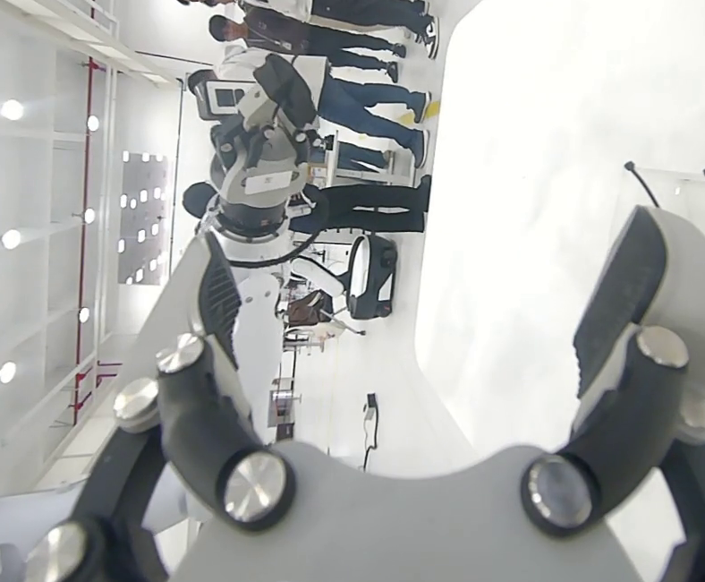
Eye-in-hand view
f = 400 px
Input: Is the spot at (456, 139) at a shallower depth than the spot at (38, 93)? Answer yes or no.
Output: yes
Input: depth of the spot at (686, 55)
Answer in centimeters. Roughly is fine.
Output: 21
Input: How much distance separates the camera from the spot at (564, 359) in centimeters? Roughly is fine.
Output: 34
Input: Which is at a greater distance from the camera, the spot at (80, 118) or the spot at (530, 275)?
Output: spot at (80, 118)
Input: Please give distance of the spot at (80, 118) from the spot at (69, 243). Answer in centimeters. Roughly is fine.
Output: 205
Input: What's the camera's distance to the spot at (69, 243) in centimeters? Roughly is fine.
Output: 715
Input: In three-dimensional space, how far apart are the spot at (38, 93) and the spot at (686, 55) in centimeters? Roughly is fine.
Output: 833
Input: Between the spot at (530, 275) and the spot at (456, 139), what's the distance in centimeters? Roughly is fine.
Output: 28
